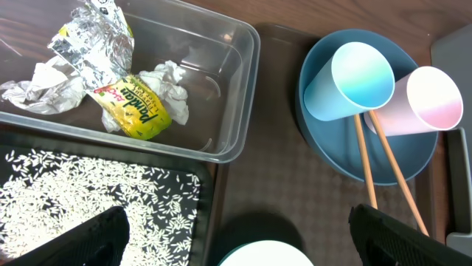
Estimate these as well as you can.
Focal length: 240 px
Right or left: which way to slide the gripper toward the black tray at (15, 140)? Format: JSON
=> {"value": "left"}
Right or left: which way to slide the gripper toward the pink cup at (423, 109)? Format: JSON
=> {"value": "right"}
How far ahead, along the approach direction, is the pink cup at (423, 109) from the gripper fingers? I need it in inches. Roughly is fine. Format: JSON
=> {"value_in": 8}
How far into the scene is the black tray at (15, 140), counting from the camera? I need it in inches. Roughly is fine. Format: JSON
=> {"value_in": 9}
